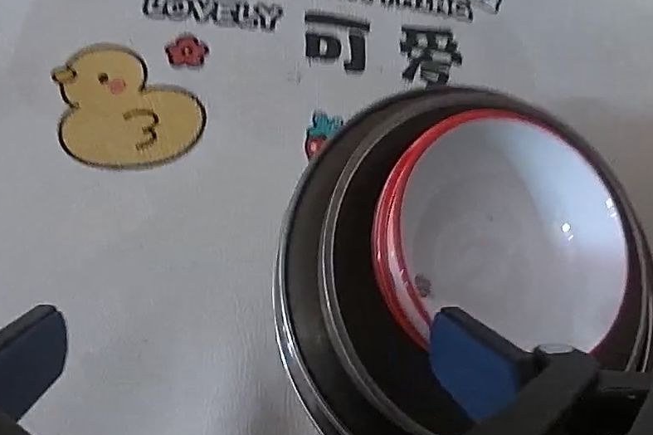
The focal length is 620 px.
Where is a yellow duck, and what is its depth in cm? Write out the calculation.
Pixel: (119, 121)
Edge pixels: (65, 112), (195, 97)
Size in the image = √((195 - 65)² + (112 - 97)²) = 131 px
Real size ≈ 5.7 cm
Depth = focal length × real size / size in the image = 620 × 5.7 / 131 = 27.0 cm
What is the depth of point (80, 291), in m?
0.23
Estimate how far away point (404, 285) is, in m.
0.17
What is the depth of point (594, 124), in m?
0.28
